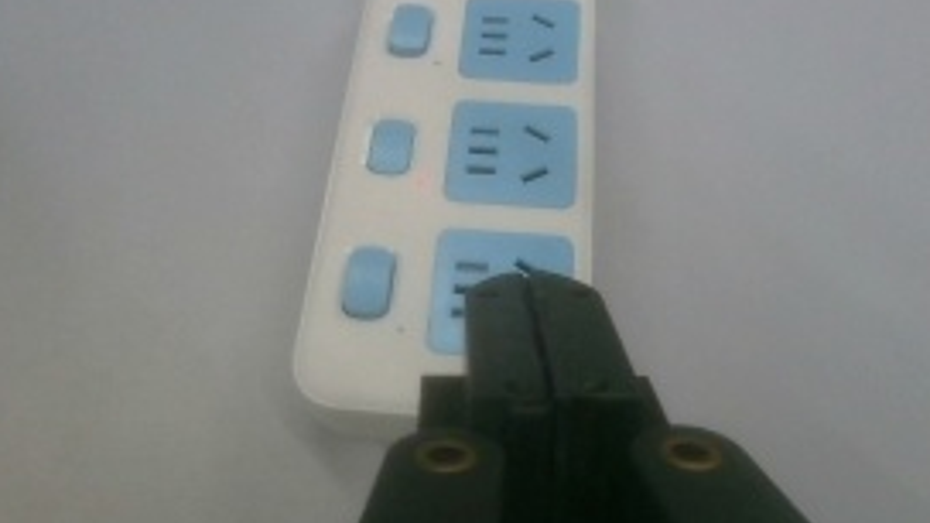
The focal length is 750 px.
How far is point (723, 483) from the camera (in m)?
0.07
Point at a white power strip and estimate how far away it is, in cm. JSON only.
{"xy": [459, 193], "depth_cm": 19.7}
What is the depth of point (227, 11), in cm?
26.8
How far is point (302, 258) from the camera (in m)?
0.22
